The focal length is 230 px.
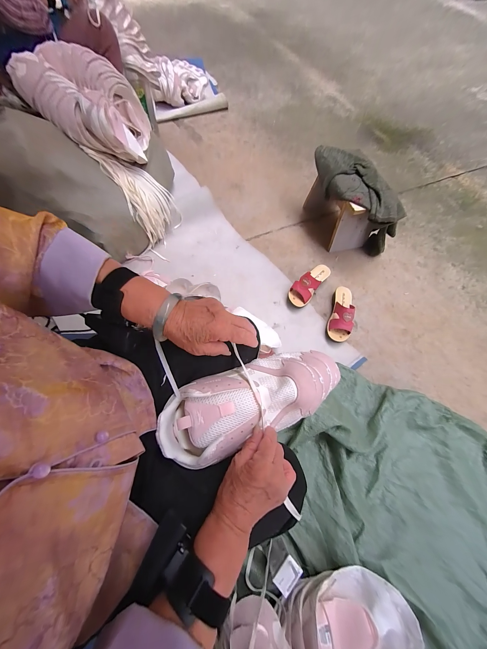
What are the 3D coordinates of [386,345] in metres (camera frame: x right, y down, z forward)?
(0.524, 0.077, 0.832)

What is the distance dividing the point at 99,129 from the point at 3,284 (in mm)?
805

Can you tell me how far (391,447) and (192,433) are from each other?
2.185 feet

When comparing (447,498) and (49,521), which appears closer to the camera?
(49,521)

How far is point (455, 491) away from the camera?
2.095 ft

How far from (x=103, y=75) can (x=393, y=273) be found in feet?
4.309

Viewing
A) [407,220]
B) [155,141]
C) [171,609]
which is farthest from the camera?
[407,220]

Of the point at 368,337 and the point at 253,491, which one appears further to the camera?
the point at 368,337

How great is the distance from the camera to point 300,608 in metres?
0.475

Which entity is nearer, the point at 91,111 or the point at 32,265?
the point at 32,265

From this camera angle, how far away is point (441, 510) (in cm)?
62.9

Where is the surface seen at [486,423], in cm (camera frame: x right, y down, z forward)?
(77.3, 31.4, 72.7)

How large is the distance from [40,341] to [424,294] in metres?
1.188

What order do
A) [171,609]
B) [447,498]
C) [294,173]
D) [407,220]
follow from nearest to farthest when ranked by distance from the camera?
[171,609]
[447,498]
[407,220]
[294,173]

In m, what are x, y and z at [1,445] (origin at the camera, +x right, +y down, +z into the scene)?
(-0.158, 0.079, 0.148)

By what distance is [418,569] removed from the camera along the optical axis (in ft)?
1.865

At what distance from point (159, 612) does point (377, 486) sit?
66.6 centimetres

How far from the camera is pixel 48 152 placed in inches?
27.01

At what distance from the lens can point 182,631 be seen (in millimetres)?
194

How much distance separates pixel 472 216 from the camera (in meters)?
1.131

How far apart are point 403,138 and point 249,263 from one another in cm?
142.0

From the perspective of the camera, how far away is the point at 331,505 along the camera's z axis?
23.63 inches

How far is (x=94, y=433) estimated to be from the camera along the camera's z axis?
0.203m
